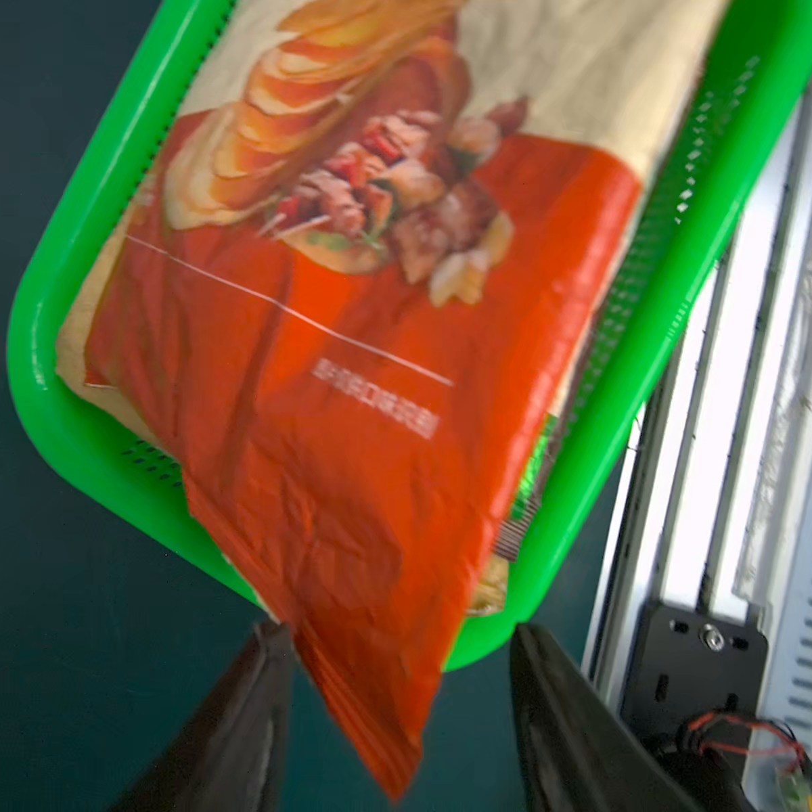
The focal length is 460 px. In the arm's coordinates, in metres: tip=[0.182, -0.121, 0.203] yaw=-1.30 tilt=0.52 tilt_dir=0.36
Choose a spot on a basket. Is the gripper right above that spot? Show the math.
Basket: pixel (772, 35)
Going straight down, the gripper lands at: (405, 630)
Gap right in the image ≈ 0.160 m
Gap up in the image ≈ 0.202 m
Image right, in the arm's axes = (cos(yaw), sin(yaw)) = (cos(-1.30), sin(-1.30)) = (0.267, -0.964)
Image up, in the arm's axes = (-sin(yaw), cos(yaw)) = (0.964, 0.267)
Move = gap right * image right + gap up * image up = 0.160 * (0.267, -0.964) + 0.202 * (0.964, 0.267) = (0.237, -0.100) m
New position = tip + move = (0.182, -0.121) + (0.237, -0.100) = (0.419, -0.221) m
Length of the move = sqrt(0.237^2 + (-0.100)^2) = 0.257 m
Lined up (within 0.02 m)? 0.257 >= 0.02, so no
